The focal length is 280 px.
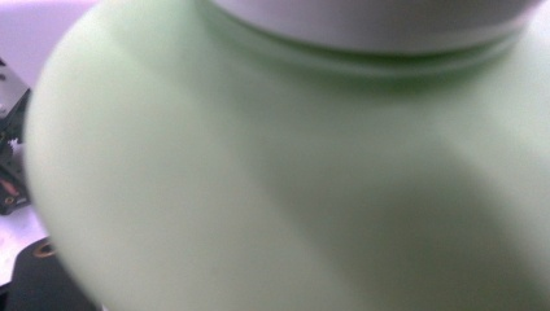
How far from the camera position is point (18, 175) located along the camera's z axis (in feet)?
0.803

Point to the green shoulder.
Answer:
(260, 182)

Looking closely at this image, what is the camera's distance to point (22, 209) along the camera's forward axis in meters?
0.257

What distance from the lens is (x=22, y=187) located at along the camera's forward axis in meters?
0.245
